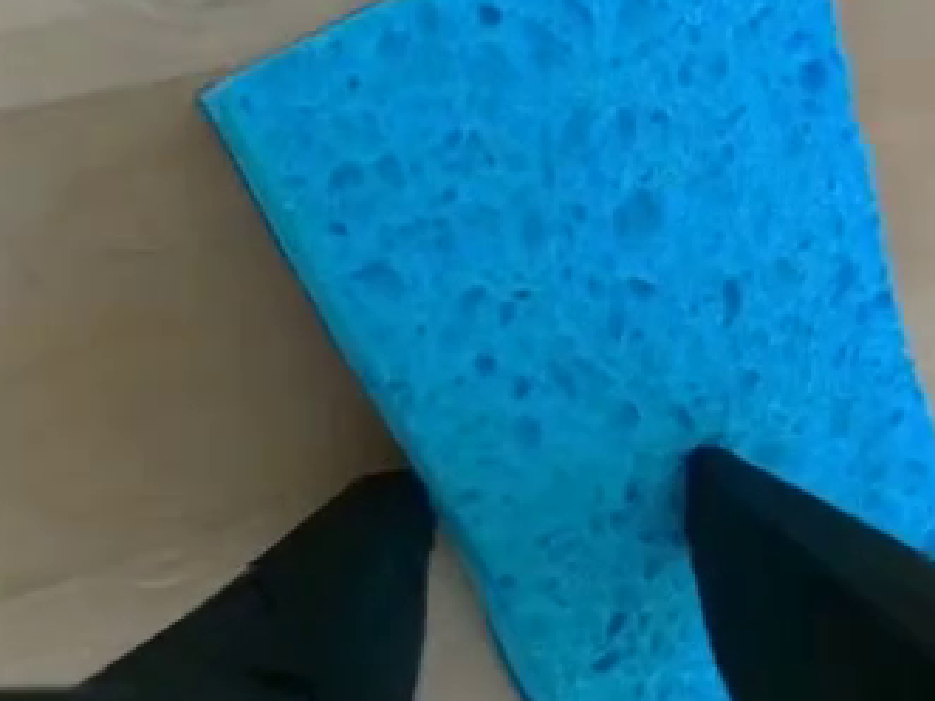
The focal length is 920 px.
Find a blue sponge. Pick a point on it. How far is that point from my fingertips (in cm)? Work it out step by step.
Where the fingertips would meet: pixel (544, 483), depth: about 11.0 cm
Blue sponge: pixel (549, 154), depth: about 8.4 cm
Ahead = object depth - fingertip depth = 8.4 - 11.0 = -2.6 cm
Right of the fingertips: about -0.2 cm
Down from the fingertips: about -3.4 cm
Distance = sqrt(ahead^2 + right^2 + down^2) = sqrt((-2.6)^2 + (-0.2)^2 + (-3.4)^2) = 4.3 cm
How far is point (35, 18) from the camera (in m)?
0.071
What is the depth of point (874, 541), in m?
0.079
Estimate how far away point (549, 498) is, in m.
0.092
